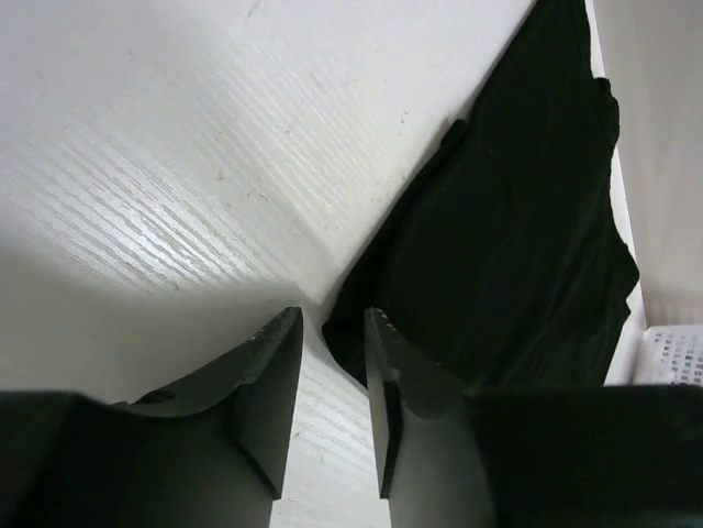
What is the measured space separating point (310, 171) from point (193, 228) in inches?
1.87

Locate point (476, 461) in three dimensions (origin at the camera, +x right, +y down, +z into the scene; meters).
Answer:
(0.010, 0.014, 0.032)

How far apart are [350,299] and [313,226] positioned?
3.6 cm

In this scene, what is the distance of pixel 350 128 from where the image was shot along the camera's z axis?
16.2 centimetres

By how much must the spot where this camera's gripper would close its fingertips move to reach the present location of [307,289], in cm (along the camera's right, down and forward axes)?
(-0.9, -0.9, 0.8)

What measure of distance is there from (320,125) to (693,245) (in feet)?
1.935

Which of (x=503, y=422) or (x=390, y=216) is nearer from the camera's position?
(x=503, y=422)

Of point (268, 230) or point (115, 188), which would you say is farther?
point (268, 230)

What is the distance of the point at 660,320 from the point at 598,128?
0.506 m

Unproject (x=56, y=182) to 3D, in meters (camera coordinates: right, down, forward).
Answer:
(-0.067, -0.020, 0.098)

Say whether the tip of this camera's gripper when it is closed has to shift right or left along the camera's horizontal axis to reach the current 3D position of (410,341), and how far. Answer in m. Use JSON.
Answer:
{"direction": "right", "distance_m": 0.037}

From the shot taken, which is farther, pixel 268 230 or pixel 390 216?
pixel 390 216

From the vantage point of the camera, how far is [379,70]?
16.9 cm

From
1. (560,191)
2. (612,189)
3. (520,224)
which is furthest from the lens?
(612,189)

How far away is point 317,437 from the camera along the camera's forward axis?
0.172 meters

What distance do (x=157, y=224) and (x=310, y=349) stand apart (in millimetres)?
73

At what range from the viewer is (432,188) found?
0.646 ft

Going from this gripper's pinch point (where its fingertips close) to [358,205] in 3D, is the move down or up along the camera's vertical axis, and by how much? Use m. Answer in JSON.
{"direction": "up", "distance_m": 0.042}

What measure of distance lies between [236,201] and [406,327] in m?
0.104

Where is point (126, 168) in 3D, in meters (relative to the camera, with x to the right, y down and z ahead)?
(-0.055, -0.026, 0.109)

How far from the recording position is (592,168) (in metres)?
0.344

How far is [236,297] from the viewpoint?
13.7 centimetres

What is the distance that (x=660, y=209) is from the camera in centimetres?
50.7

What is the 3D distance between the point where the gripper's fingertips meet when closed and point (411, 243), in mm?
64

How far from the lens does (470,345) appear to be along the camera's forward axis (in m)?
0.246

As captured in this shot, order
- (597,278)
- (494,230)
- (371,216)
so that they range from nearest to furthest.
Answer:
1. (371,216)
2. (494,230)
3. (597,278)

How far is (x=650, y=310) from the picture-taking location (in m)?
0.680
